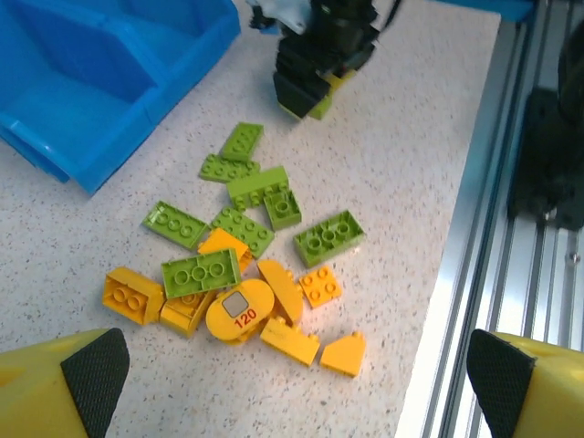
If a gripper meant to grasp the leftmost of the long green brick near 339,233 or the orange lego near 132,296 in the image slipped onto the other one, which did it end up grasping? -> the long green brick
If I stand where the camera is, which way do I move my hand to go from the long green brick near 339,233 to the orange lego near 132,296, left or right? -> left
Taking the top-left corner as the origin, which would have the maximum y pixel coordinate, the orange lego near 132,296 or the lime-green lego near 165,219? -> the orange lego
